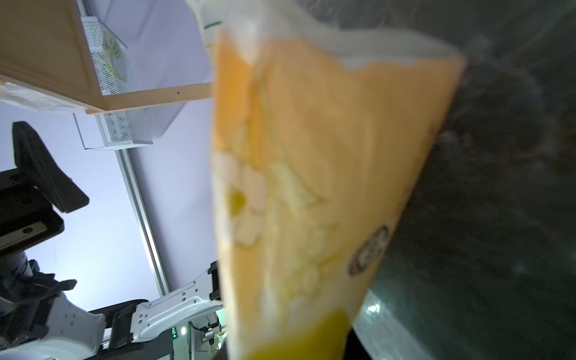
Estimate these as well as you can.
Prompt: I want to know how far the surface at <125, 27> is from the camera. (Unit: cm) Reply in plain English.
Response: The camera depth at the surface at <125, 27> is 58.5 cm.

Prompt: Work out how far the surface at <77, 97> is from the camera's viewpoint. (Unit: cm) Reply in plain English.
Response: The camera depth at the surface at <77, 97> is 22.8 cm.

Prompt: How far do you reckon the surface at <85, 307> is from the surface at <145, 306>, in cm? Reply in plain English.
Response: The distance of the surface at <85, 307> from the surface at <145, 306> is about 44.4 cm.

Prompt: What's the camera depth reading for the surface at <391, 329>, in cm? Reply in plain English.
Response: The range from the camera to the surface at <391, 329> is 9.7 cm.

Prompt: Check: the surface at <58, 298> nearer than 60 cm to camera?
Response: Yes.

